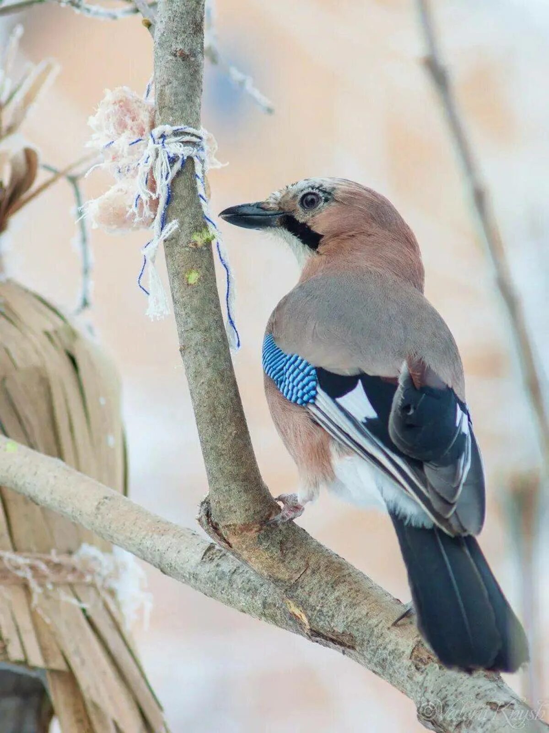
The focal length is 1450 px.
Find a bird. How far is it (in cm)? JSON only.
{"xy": [380, 405], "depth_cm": 68.4}
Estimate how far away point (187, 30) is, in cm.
65.9
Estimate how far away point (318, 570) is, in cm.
66.5
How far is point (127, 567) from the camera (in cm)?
81.6
